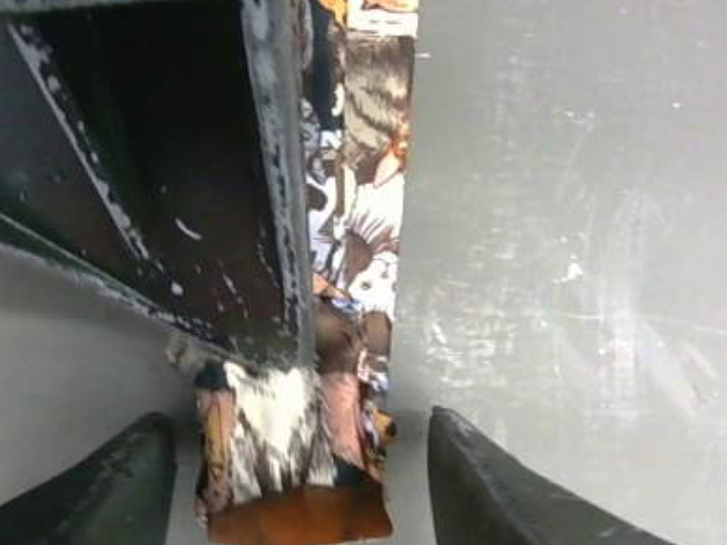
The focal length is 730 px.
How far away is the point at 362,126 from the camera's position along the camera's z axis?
0.142 m

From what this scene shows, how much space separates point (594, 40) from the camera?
152mm

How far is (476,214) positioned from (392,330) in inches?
1.13

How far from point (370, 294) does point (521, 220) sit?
0.035m

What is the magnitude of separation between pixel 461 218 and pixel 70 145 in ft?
0.277

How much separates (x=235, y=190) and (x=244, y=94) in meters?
0.016

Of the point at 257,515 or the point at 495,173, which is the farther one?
the point at 495,173

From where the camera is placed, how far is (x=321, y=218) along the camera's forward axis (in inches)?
5.60

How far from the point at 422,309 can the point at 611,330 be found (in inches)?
1.58

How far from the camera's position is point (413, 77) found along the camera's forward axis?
14.8cm

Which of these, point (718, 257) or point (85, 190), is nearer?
point (85, 190)

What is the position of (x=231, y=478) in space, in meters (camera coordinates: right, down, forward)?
(-0.024, 0.038, 0.131)

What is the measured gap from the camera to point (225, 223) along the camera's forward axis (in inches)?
3.92

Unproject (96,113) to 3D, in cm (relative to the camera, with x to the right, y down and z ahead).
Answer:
(-3.1, -1.8, 8.3)

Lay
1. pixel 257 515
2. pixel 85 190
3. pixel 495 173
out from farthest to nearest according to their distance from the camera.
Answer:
pixel 495 173 > pixel 257 515 > pixel 85 190

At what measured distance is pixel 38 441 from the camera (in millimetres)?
142

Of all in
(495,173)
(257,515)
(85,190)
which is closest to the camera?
(85,190)

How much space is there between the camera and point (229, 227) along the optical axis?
0.329 feet

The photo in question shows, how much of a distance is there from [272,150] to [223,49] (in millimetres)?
13

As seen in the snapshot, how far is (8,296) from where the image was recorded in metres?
0.140

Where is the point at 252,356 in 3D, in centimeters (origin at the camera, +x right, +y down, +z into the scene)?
(-1.9, 1.4, 12.2)

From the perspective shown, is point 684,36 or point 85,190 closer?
point 85,190

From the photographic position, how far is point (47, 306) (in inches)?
5.54
